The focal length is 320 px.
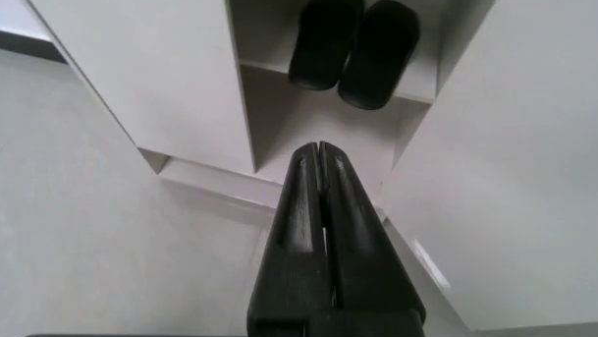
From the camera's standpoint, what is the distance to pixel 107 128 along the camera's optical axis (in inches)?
32.11

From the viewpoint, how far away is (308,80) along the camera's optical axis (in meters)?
0.44

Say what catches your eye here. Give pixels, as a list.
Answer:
- black slippers (354, 39)

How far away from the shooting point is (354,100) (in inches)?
16.92

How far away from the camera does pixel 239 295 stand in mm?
631

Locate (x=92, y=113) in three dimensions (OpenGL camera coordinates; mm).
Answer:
(-538, 143, -829)

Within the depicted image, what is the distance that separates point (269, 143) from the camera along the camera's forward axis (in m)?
0.64

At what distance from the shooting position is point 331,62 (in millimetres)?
447

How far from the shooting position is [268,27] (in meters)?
0.50

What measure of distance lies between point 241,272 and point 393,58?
485mm

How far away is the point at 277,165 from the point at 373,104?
25.4 cm

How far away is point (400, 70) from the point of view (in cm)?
42.6

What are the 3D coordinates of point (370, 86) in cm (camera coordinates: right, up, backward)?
(9.4, 10.7, -42.6)
